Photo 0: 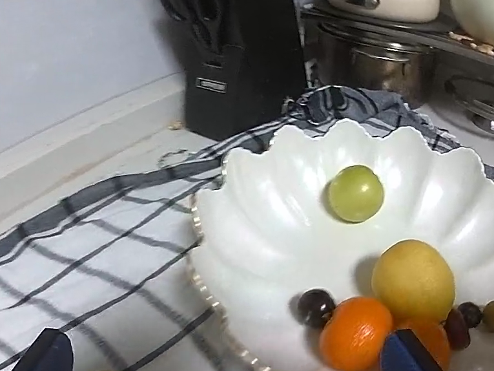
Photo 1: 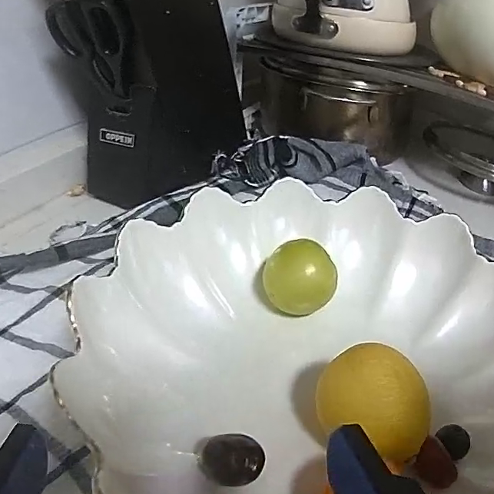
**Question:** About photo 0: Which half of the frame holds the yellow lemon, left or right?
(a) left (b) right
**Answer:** (b) right

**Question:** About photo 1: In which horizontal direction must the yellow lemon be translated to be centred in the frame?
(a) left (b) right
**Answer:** (a) left

